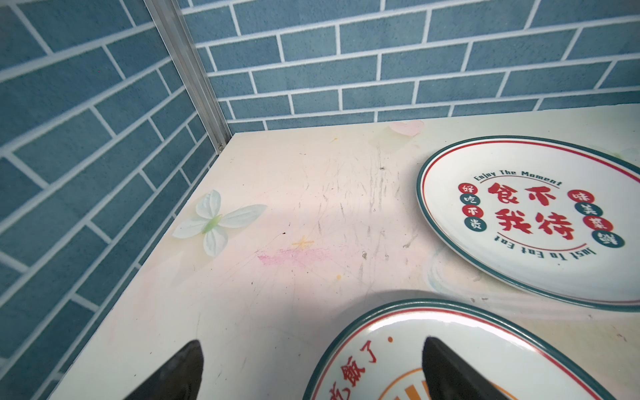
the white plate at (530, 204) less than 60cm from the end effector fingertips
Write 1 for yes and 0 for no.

1

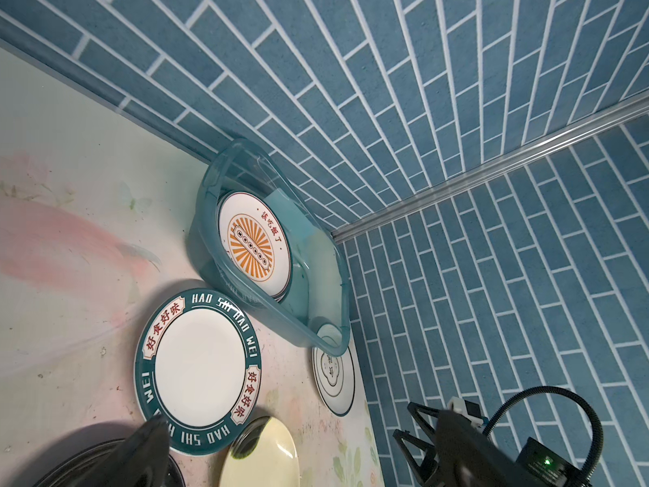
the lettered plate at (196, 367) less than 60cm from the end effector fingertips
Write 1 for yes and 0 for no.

1

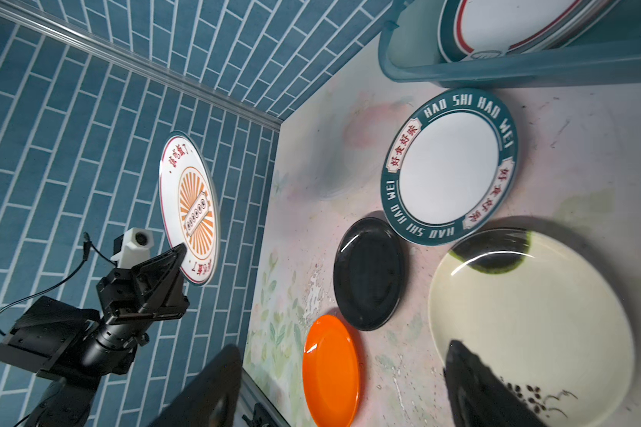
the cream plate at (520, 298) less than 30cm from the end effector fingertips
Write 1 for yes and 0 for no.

1

